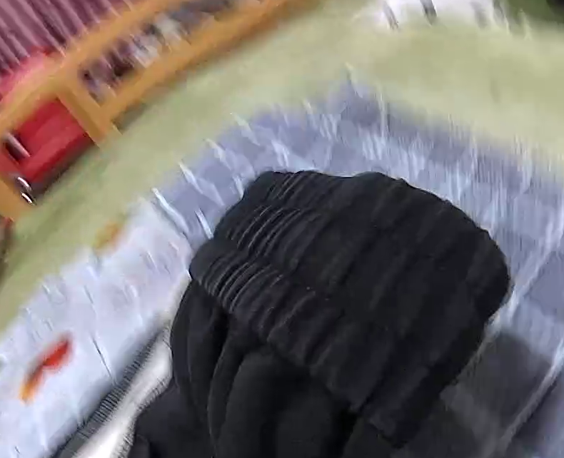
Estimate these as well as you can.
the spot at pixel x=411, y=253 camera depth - 98 mm
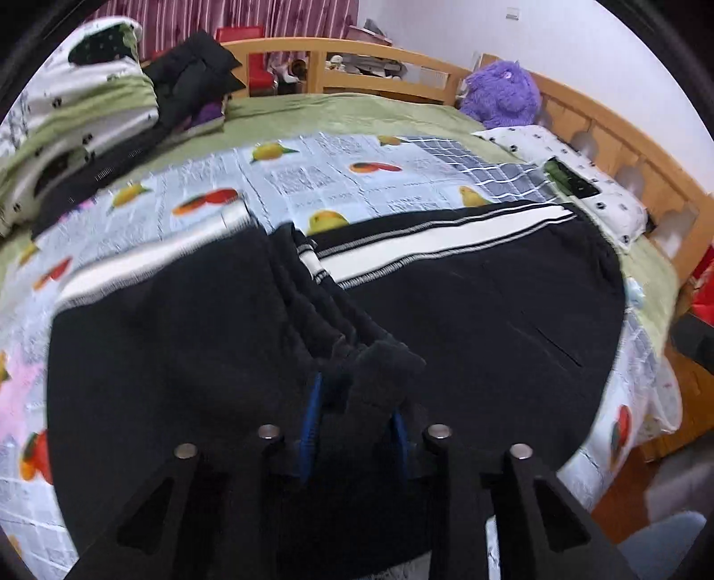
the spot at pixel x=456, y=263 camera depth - 260 mm
